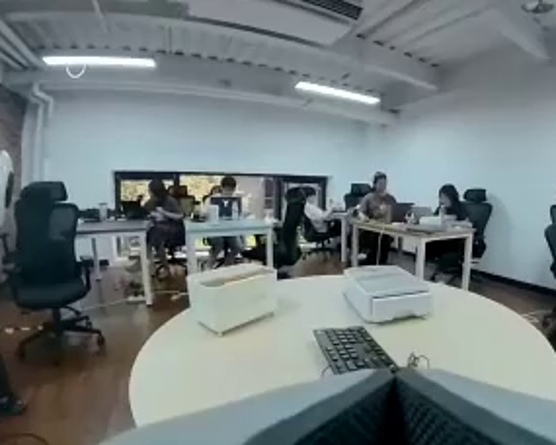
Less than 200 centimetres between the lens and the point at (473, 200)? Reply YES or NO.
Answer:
NO.
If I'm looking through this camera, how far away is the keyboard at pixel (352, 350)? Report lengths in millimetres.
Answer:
559 millimetres.
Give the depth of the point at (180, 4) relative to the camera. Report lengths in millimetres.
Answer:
2530 millimetres.
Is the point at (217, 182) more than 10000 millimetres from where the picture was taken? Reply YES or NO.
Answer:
NO.
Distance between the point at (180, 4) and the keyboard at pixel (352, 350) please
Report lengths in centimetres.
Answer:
320.1 centimetres.
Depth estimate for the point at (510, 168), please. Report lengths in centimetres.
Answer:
258.4 centimetres.
